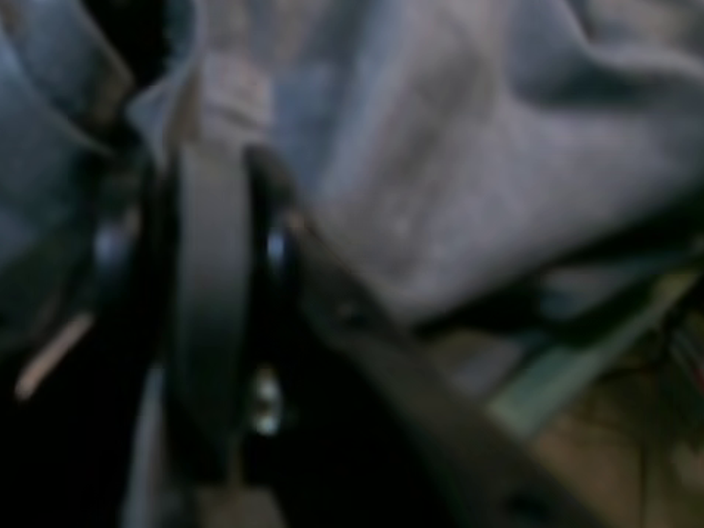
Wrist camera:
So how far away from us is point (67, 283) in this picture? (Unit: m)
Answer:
0.087 m
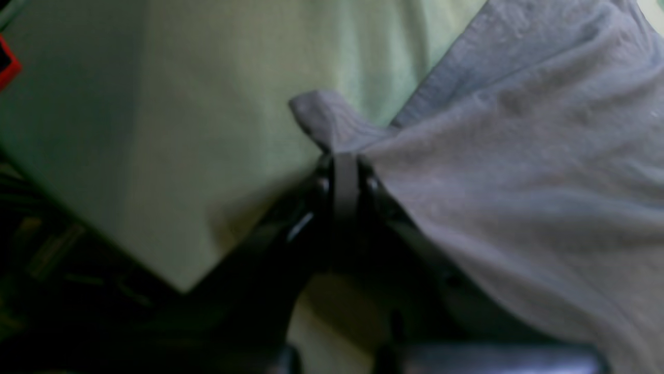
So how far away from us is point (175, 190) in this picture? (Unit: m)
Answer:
0.178 m
